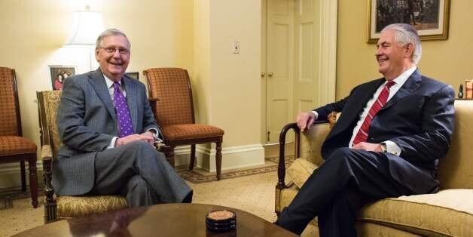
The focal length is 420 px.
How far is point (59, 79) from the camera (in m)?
3.439
